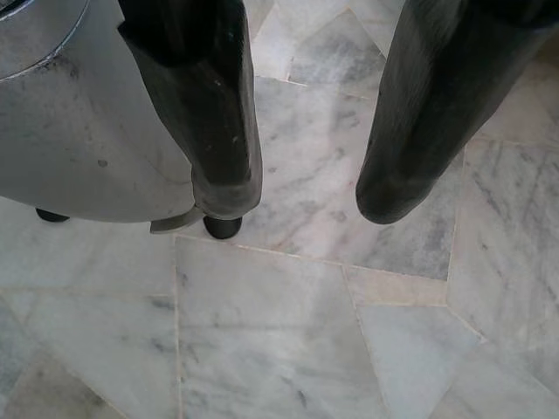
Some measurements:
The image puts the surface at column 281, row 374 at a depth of 23.1 inches.
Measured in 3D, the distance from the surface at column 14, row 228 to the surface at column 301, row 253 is 19.1 inches.
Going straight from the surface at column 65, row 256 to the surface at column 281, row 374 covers 16.3 inches.
